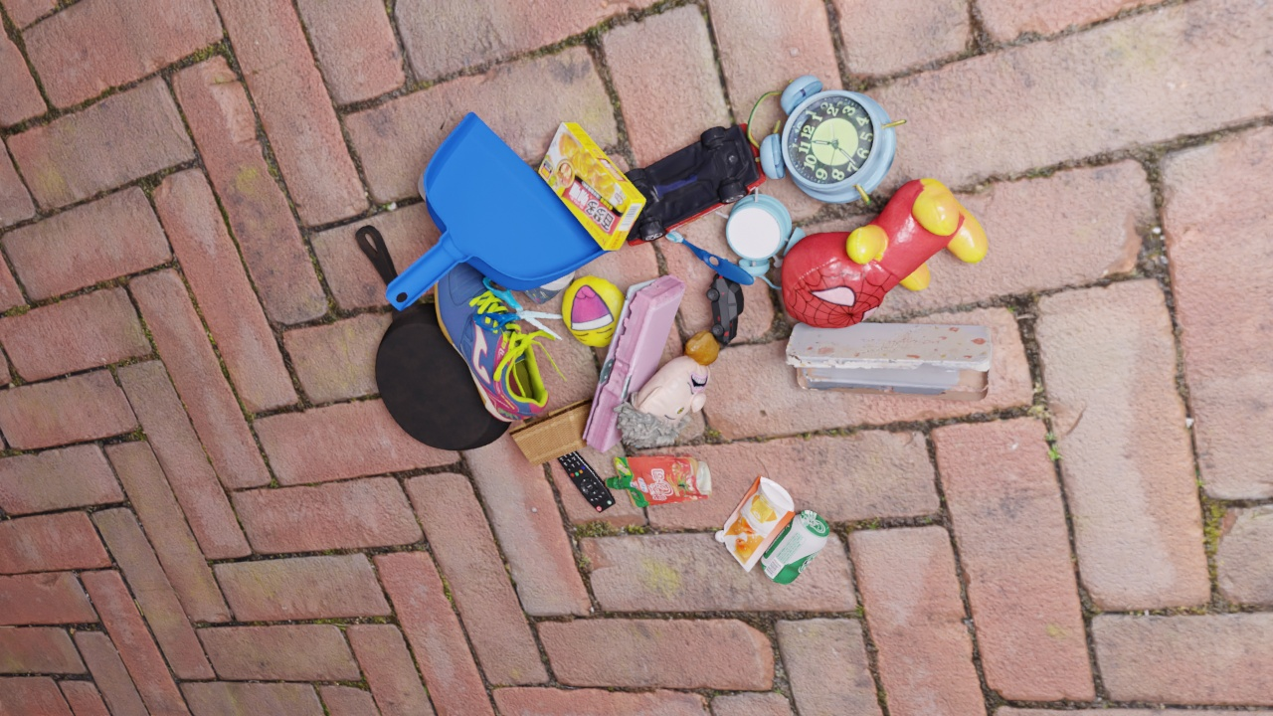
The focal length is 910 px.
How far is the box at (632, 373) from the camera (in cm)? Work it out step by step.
Edge pixels: (661, 276), (600, 452)
True span across the line of sight ≈ 23.3 cm
Span in pixels = √((661 − 600)² + (452 − 276)²) = 186 px
Distance = focal length × true span / span in pixels = 910 × 23.3 / 186 = 114.0 cm
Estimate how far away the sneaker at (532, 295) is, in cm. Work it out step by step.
Edge pixels: (417, 188), (571, 282)
True span across the line of sight ≈ 23.0 cm
Span in pixels = √((571 − 417)² + (282 − 188)²) = 180 px
Distance = focal length × true span / span in pixels = 910 × 23.0 / 180 = 116.3 cm
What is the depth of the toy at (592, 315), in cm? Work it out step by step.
Edge pixels: (592, 275), (592, 346)
True span across the line of sight ≈ 9.1 cm
Span in pixels = 346 − 275 = 71 px
Distance = focal length × true span / span in pixels = 910 × 9.1 / 71 = 116.6 cm
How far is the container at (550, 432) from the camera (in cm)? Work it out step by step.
Edge pixels: (510, 435), (591, 401)
True span across the line of sight ≈ 11.9 cm
Span in pixels = √((591 − 510)² + (435 − 401)²) = 88 px
Distance = focal length × true span / span in pixels = 910 × 11.9 / 88 = 123.1 cm
